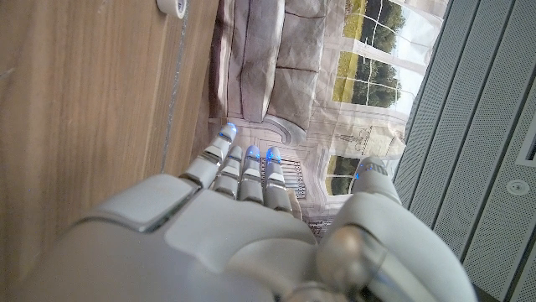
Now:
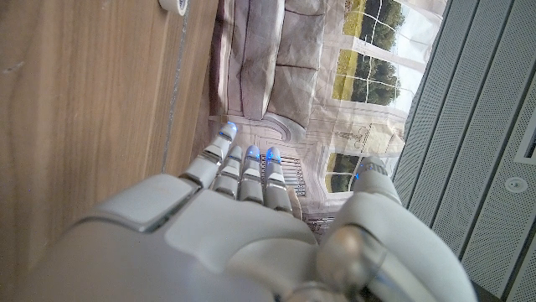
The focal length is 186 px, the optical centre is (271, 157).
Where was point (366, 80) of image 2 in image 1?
[367, 83]
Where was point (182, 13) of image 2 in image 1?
[180, 15]
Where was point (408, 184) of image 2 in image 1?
[408, 189]
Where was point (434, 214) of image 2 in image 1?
[435, 216]
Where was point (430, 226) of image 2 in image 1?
[431, 227]
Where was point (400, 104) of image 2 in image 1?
[401, 106]
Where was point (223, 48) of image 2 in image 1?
[222, 50]
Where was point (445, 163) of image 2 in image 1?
[445, 166]
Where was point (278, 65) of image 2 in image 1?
[278, 67]
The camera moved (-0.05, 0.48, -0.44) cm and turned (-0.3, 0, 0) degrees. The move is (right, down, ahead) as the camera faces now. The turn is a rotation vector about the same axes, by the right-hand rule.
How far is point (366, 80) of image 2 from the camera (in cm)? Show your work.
Match in image 1: (367, 83)
Lens distortion: small, but non-square pixels can throw off triangulation
Depth: about 66.2 cm
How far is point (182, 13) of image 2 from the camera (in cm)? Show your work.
Match in image 1: (180, 15)
Lens distortion: small, but non-square pixels can throw off triangulation
Depth: about 26.6 cm
